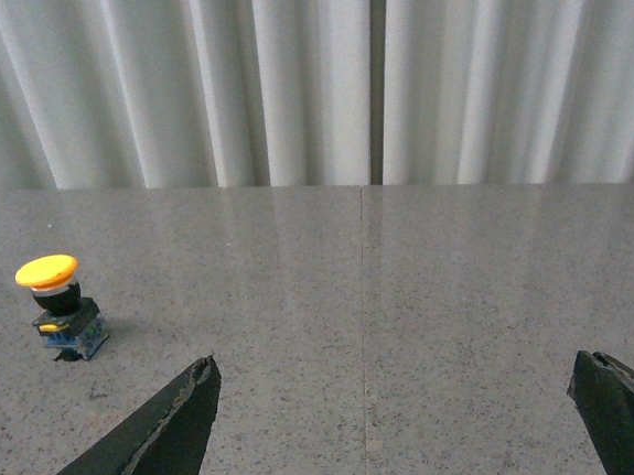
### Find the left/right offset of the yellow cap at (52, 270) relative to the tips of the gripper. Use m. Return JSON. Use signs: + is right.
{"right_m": -0.215}

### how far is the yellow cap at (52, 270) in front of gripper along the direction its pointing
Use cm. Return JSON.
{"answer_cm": 18.7}

